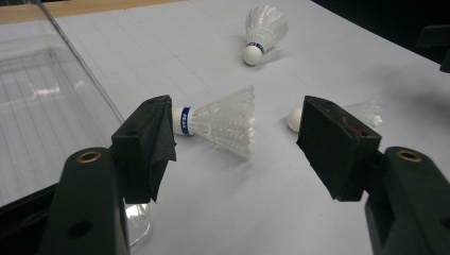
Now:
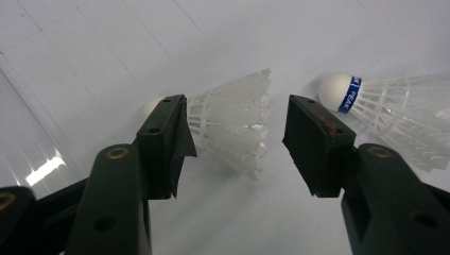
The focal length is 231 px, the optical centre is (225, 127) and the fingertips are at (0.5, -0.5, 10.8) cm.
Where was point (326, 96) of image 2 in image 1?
[292, 123]
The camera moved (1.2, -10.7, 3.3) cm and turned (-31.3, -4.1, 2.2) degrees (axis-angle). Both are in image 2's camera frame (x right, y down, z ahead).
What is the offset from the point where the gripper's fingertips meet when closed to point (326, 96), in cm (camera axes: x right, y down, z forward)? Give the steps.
In image 1: (292, 123)
Lens distortion: small
With the camera's turn undone = (292, 123) rotated by (31.3, 4.1, -2.2) degrees = (322, -25)
Parallax in y = -25 - 96 = -121 px
Pixels from centre = -25 - 127 = -152 px
Depth = (focal length * move down - pixels from centre * move ahead) / parallax = (231 * (-10.7) - (-152) * 3.3) / (-121) = (-2471.7 - (-501.6)) / (-121) = -1970.1 / (-121) = 16.3 cm
Right of the camera = (x - centre x) * depth / focal length = (326 - 225) * 16.3 / 231 = 7.1 cm
Down from the camera = (y - centre y) * depth / focal length = (96 - 127) * 16.3 / 231 = -2.2 cm
Offset = (right, down, depth) - fingertips = (7.1, -2.2, 16.3) - (0.5, -0.5, 10.8) = (6.6, -1.7, 5.5) cm
Is that point where the fingertips would close? no
